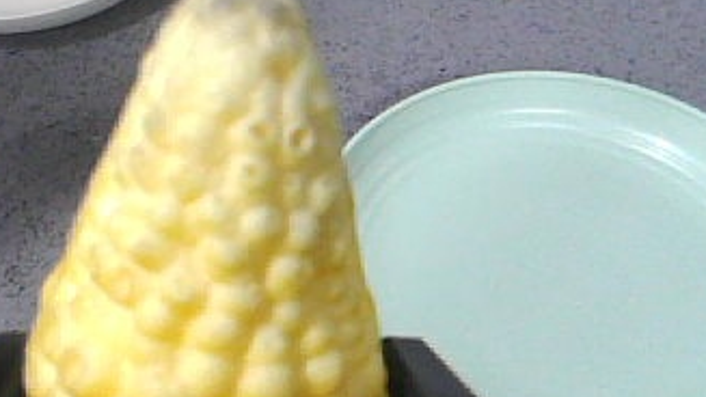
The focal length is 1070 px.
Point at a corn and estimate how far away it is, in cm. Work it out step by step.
Position in the image: (206, 376)
Edges: (33, 334), (378, 334)
Span in pixels = 378 − 33 = 345 px
Physical span ≈ 3.2 cm
Distance = focal length × physical span ÷ span in pixels = 1070 × 3.2 ÷ 345 = 9.9 cm
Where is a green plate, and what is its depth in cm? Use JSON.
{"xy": [629, 279], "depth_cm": 42.0}
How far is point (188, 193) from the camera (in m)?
0.090
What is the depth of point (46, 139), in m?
0.516
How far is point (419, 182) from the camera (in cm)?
45.9
